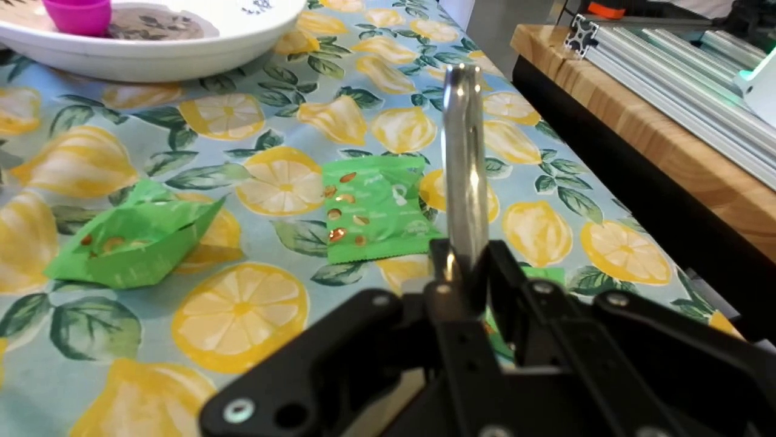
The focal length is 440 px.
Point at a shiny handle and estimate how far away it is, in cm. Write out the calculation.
Position in the image: (462, 104)
Opposite edges: (458, 64), (470, 275)
Size in pixels = sqrt((470 - 458)^2 + (275 - 64)^2) = 211 px
Physical size: about 7.6 cm
Depth = focal length * physical size / size in pixels = 440 * 7.6 / 211 = 15.8 cm
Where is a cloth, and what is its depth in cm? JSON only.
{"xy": [119, 357], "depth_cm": 24.0}
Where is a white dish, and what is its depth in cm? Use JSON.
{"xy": [157, 25], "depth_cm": 49.9}
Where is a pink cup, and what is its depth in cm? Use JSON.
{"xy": [79, 23], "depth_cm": 42.9}
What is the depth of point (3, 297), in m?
0.25
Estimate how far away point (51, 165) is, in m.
0.30
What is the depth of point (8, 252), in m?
0.26
